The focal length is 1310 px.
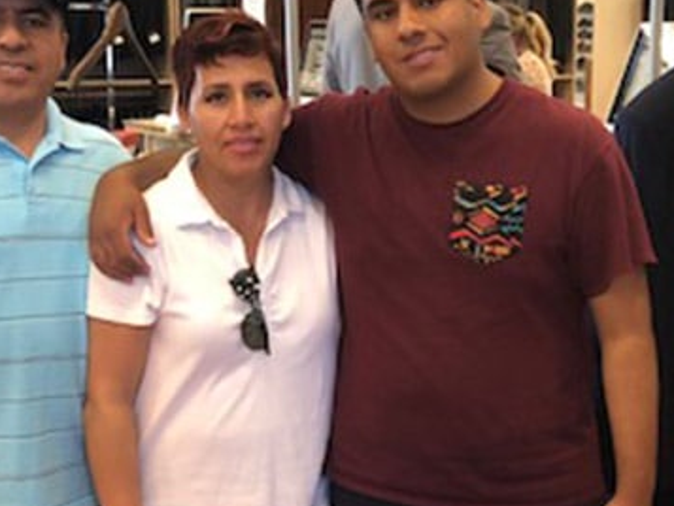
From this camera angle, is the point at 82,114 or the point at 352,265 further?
the point at 82,114

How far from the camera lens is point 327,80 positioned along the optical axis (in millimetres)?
3978

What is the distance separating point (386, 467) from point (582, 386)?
0.29 meters

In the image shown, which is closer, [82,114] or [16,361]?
[16,361]

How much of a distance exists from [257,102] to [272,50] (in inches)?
3.2

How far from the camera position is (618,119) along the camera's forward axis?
2080mm

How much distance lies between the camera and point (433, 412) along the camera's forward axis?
1716mm

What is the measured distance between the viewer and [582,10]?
28.5 feet

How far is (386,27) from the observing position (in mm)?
1702

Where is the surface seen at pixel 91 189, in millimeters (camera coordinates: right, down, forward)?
(-350, -90, 1863)

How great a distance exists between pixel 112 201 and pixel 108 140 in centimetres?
23

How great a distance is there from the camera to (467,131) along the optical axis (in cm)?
171

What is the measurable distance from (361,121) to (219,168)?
21 cm

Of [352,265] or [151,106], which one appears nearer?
[352,265]

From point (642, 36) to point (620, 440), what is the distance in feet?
6.45

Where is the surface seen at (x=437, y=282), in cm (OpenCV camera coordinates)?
(13, 4, 171)

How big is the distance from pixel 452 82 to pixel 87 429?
0.67 metres

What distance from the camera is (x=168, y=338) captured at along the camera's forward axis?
1.74m

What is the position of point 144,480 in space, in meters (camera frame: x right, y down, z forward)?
(-0.26, 0.31, 1.77)

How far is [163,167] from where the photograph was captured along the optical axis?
1859mm

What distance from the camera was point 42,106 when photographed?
6.16ft
